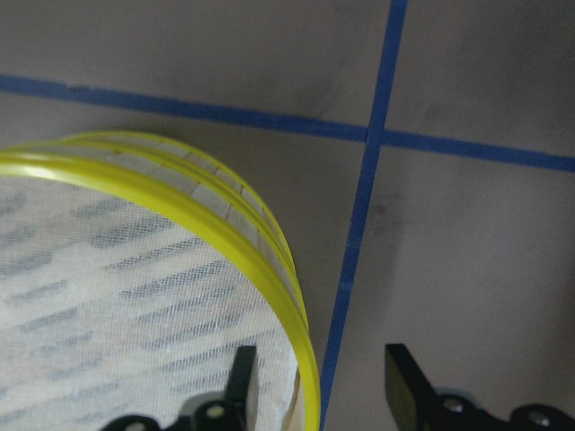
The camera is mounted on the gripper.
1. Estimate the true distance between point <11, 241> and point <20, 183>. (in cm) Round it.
3
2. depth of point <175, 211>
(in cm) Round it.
15
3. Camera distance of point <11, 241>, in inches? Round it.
7
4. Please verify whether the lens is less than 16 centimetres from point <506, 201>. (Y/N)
N
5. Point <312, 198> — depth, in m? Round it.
0.27
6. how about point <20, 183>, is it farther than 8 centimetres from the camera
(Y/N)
Y
